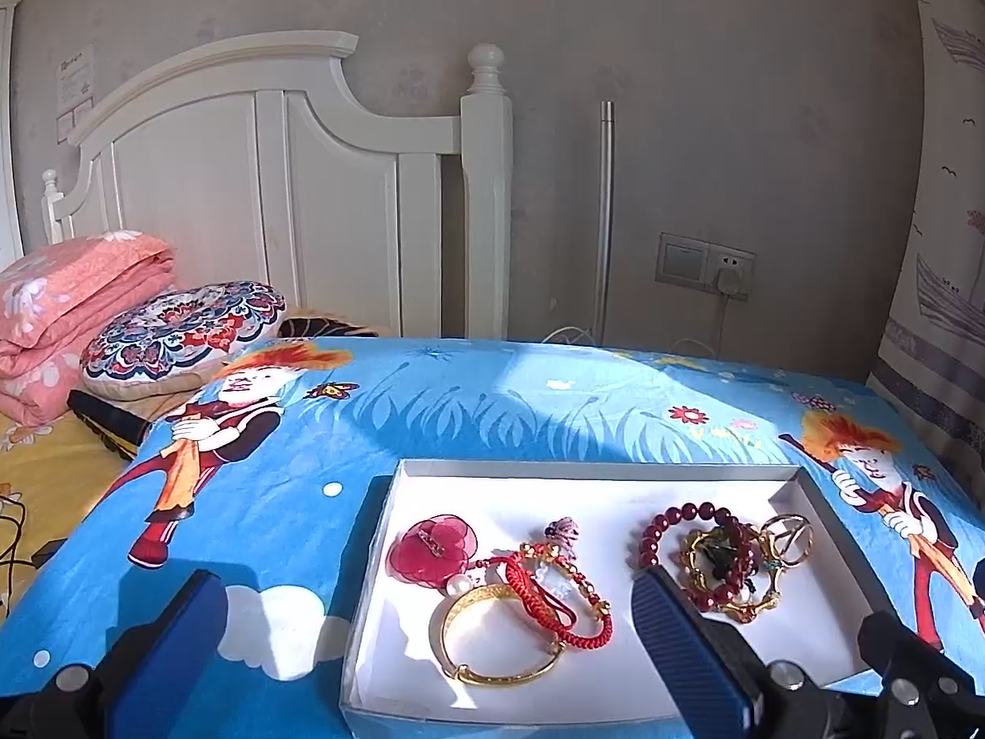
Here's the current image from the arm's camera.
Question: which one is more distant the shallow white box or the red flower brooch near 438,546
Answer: red flower brooch

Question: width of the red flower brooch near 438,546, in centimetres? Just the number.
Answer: 5

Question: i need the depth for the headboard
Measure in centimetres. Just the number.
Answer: 87

